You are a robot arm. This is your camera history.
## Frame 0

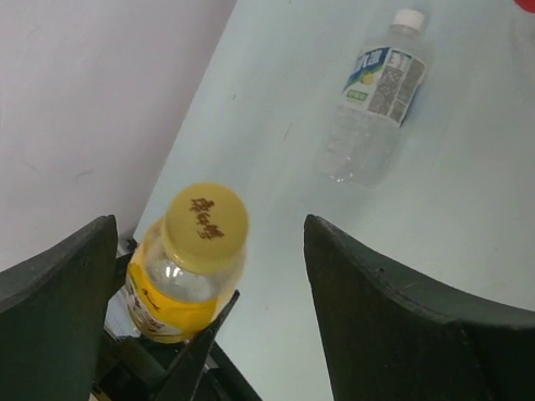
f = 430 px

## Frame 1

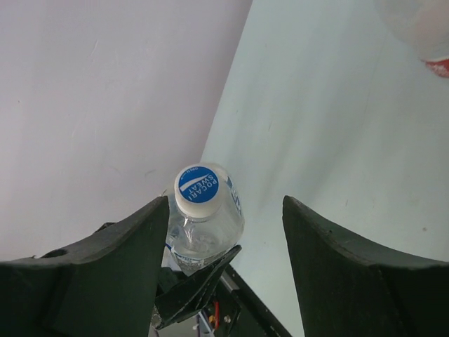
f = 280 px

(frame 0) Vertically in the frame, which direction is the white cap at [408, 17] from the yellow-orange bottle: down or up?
Up
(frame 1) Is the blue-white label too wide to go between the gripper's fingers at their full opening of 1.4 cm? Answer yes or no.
Yes
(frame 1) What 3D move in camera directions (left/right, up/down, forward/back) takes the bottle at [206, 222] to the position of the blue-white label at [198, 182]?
Left 0.4 cm, then up 2.9 cm, then back 1.4 cm
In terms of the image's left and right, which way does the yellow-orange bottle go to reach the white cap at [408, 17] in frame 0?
Right
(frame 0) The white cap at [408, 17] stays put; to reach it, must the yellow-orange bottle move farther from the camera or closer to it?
Farther
